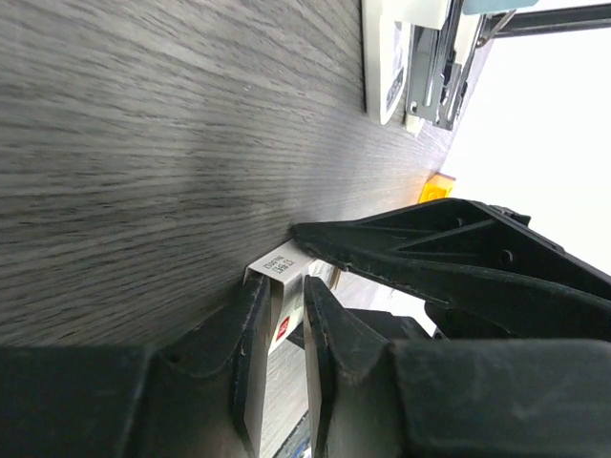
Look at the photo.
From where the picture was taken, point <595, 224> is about 70 centimeters away.
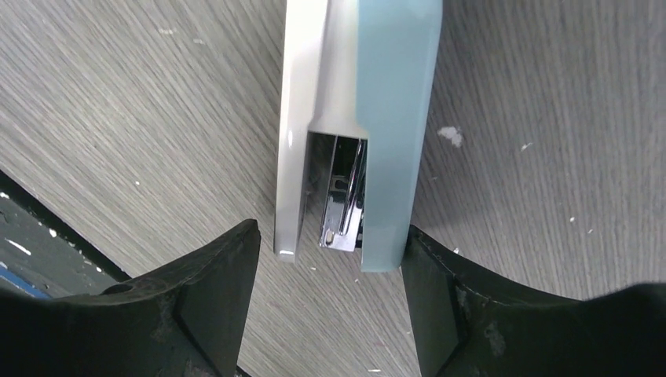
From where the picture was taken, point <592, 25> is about 10 centimeters away.
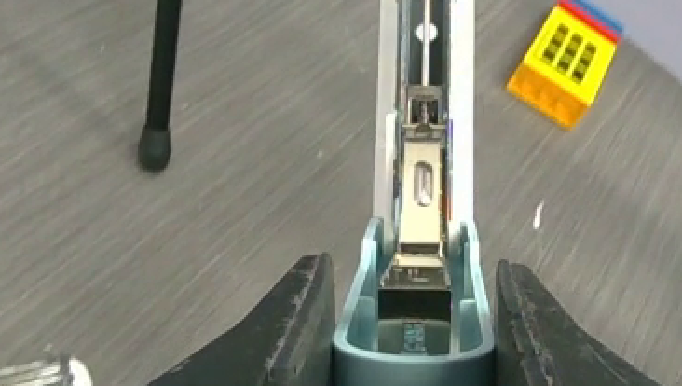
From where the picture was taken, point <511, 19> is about 71 centimeters away.
